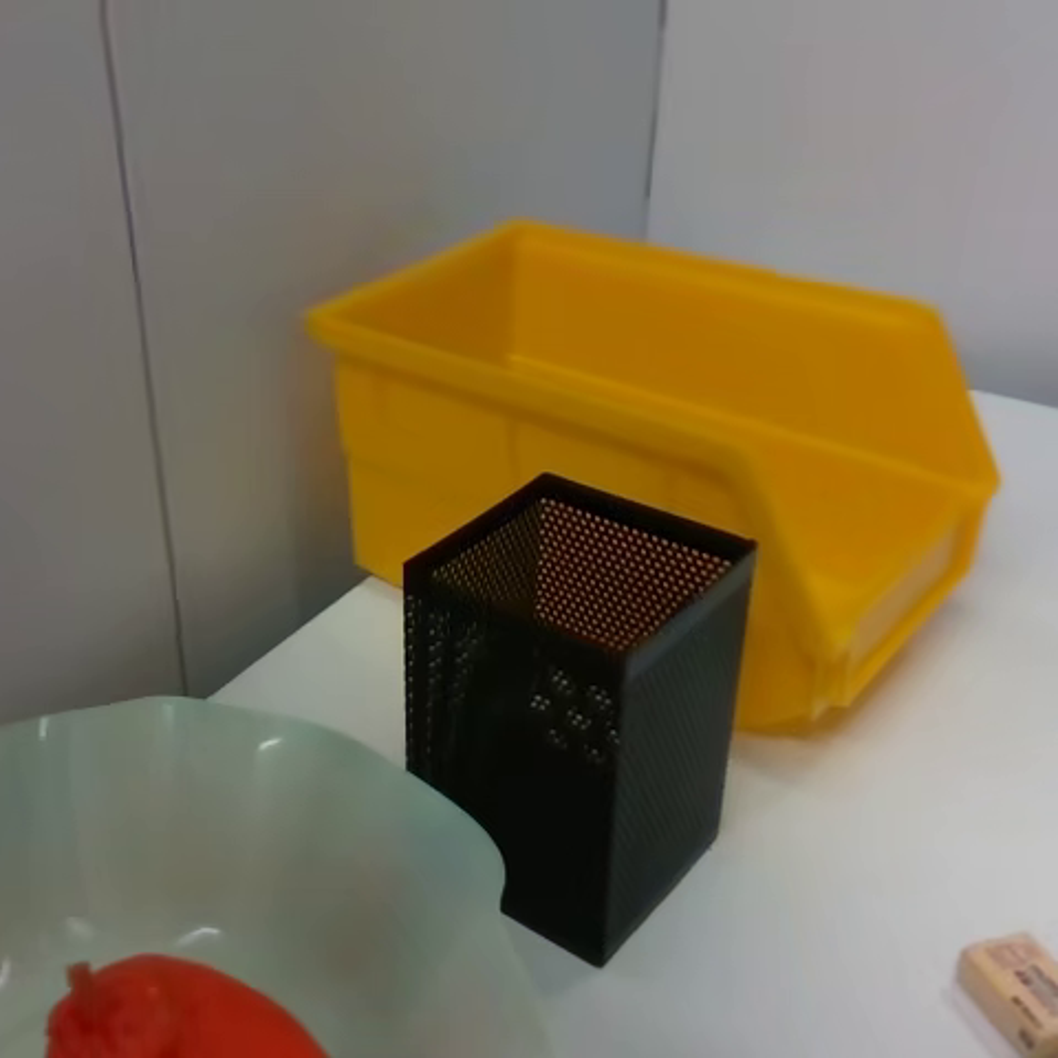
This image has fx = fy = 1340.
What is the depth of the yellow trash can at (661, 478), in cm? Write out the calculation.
Real size ≈ 23.6 cm
Edges: (341, 411), (973, 544)
Size in the image = √((973 − 341)² + (544 − 411)²) = 646 px
Depth = focal length × real size ÷ size in the image = 1340 × 23.6 ÷ 646 = 49.0 cm
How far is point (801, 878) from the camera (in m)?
0.41
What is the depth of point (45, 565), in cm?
45.7
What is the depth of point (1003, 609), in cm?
52.8
